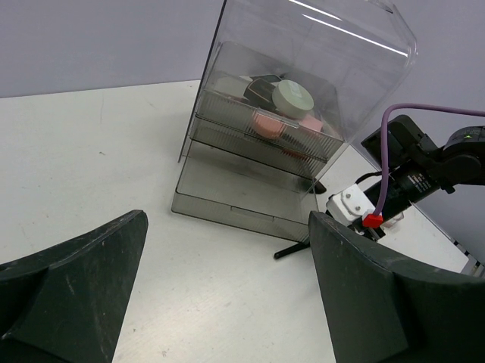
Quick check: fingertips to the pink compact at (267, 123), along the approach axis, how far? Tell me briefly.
Still 29.1 cm.

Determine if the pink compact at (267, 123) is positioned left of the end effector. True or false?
False.

